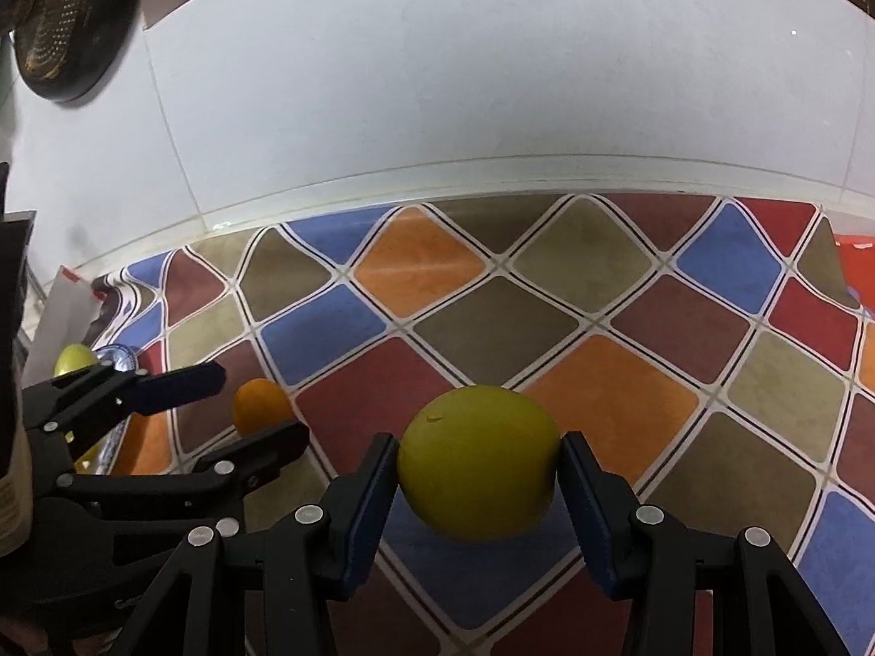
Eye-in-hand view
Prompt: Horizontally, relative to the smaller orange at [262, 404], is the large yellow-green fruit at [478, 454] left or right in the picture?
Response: Right.

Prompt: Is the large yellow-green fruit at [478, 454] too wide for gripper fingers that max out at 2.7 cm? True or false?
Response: True.

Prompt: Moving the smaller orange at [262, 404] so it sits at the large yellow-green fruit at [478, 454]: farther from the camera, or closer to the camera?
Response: Closer.

